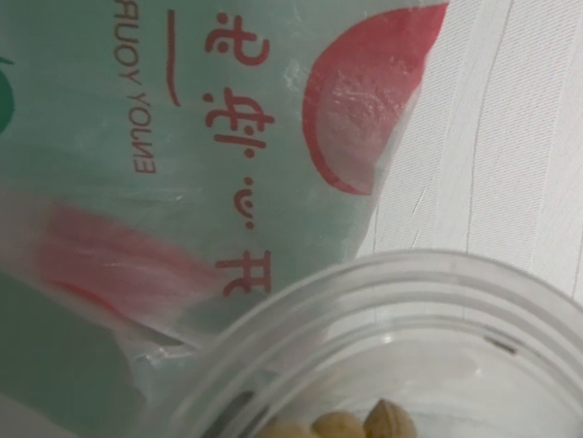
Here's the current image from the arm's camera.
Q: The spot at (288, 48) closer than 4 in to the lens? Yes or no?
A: No
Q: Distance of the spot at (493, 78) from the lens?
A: 14.1 in
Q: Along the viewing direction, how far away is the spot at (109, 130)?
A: 5.8 in
